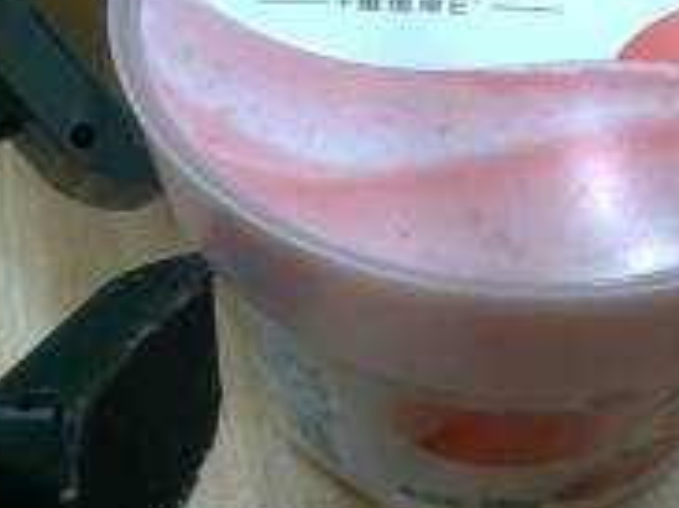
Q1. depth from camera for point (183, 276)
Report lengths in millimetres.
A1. Maybe 87 millimetres.

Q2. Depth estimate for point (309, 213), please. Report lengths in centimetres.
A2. The depth is 6.9 centimetres.

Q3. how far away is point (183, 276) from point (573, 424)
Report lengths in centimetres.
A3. Just about 4.3 centimetres.

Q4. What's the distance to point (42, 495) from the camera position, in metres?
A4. Maybe 0.065 metres.

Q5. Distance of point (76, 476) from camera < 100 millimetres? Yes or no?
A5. yes

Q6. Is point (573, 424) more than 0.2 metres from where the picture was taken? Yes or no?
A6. no

